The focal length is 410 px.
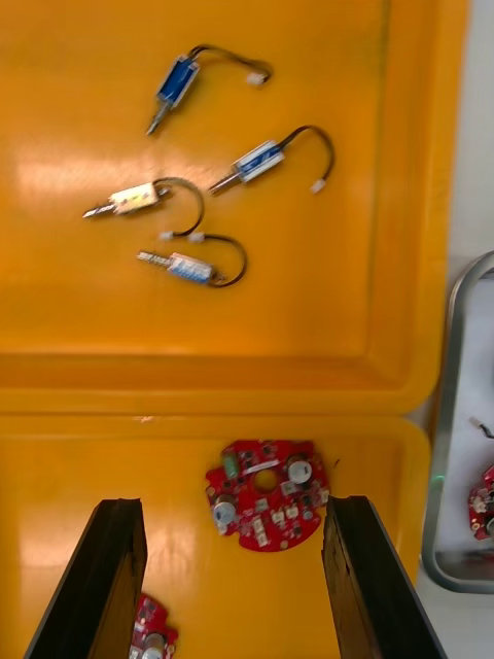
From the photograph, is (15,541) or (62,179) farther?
(15,541)

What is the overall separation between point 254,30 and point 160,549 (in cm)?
38.8

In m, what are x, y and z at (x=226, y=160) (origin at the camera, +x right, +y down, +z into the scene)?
(-0.007, -0.111, 0.280)

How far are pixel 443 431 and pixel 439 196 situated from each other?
0.178m

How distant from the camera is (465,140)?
284 millimetres

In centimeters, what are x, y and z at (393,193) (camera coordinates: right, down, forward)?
(10.2, -8.2, 26.2)

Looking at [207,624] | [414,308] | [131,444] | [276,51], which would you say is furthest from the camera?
[207,624]

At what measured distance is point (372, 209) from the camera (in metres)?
0.288

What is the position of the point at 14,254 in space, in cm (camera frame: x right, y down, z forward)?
(-15.8, -4.6, 28.5)

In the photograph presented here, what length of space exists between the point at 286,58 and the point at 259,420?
240 millimetres

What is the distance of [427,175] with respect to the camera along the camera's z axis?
0.222 metres

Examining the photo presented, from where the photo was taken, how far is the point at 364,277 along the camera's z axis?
0.295 metres

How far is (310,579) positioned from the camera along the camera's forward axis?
1.075 feet

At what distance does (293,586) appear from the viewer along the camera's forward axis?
328mm

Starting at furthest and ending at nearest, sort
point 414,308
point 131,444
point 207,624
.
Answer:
point 207,624 > point 131,444 > point 414,308

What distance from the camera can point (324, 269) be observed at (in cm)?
29.3

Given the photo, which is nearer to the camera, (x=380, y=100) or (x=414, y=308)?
(x=414, y=308)

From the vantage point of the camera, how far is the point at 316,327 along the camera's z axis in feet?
0.982

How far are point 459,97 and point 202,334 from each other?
0.695ft

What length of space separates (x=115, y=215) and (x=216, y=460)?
196 millimetres

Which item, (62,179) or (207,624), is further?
(207,624)

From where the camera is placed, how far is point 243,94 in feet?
0.900

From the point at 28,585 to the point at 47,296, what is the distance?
0.236 meters
